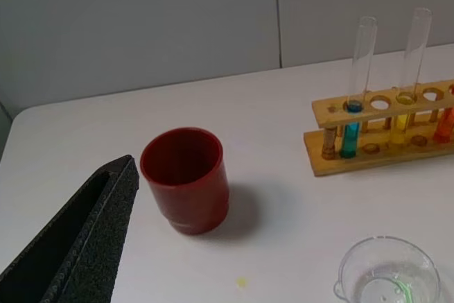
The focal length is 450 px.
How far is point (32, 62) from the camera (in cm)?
59.5
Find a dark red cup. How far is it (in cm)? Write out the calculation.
Pixel: (181, 160)
Opposite edges: (176, 129), (193, 234)
Size in the image = √((193 − 176)² + (234 − 129)²) = 106 px
Physical size ≈ 11.1 cm
Depth = focal length × physical size / size in the image = 450 × 11.1 / 106 = 47.1 cm
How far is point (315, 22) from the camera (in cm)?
62.0
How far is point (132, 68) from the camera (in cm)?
63.0
